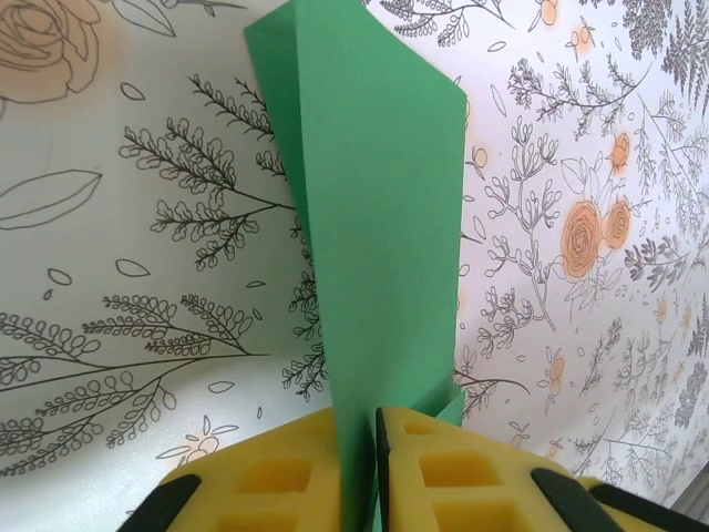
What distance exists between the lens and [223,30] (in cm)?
9.8

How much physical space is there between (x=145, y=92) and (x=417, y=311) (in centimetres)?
9.3

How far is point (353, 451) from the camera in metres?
0.080

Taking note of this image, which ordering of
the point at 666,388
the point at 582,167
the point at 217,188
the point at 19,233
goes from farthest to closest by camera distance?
the point at 666,388 > the point at 582,167 > the point at 217,188 > the point at 19,233

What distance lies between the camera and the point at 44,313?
0.085 m

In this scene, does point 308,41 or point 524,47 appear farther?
point 524,47

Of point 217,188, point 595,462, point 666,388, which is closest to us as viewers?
point 217,188

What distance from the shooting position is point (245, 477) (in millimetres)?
68

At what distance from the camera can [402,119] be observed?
122 millimetres

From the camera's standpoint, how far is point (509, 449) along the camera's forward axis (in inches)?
2.75

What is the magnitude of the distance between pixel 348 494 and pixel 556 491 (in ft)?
0.112

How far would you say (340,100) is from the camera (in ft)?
0.339

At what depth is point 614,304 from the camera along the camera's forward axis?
0.247 metres

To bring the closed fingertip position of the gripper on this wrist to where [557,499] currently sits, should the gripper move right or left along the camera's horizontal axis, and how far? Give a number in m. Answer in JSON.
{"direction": "right", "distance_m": 0.025}

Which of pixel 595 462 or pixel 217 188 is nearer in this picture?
pixel 217 188

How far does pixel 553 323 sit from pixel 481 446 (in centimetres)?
15.5

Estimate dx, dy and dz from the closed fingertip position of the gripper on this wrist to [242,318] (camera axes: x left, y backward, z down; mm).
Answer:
(32, -17, -21)

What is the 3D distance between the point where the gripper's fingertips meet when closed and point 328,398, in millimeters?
39

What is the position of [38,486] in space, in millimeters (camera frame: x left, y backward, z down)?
(66, -89, 45)

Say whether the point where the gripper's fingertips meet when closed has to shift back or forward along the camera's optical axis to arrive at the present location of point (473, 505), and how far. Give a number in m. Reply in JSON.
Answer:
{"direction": "back", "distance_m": 0.036}

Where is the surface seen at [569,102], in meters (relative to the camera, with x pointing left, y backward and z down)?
(-0.094, -0.190, -0.073)

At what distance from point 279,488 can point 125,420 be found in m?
0.047

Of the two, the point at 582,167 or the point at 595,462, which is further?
the point at 595,462

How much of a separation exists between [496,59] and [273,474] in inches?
6.05

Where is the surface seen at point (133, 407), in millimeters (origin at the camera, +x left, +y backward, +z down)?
(51, -98, 32)

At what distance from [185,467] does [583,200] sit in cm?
20.7

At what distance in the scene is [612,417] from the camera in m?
0.268
